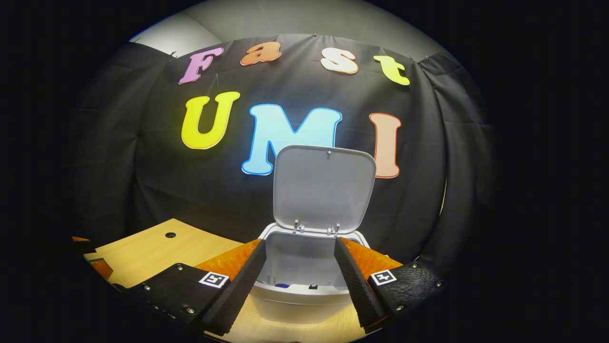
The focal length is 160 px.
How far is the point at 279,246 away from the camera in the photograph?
0.334 metres

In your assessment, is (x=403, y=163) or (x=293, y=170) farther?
(x=403, y=163)

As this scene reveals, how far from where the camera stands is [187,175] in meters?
0.544

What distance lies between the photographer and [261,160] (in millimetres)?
531

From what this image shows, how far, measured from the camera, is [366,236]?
559 millimetres

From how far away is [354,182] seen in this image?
296 mm

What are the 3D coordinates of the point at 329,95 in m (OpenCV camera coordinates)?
(0.110, -0.354, 0.520)

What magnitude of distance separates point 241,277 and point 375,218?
0.605 m

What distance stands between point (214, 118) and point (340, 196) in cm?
59.9

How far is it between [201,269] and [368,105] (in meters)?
0.692

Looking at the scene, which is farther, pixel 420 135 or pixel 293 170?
pixel 420 135

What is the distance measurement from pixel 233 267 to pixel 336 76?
731 millimetres

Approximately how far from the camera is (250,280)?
0.278 ft

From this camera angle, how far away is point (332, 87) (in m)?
0.518

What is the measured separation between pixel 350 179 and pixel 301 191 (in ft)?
0.341

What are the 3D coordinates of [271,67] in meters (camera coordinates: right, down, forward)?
(-0.137, -0.552, 0.518)

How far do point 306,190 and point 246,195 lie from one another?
1.087 ft

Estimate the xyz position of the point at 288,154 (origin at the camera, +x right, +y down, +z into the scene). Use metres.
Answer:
(-0.026, -0.044, 0.280)

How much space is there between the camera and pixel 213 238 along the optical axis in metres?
0.510

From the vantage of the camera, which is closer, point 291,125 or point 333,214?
point 333,214

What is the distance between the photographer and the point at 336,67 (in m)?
0.514
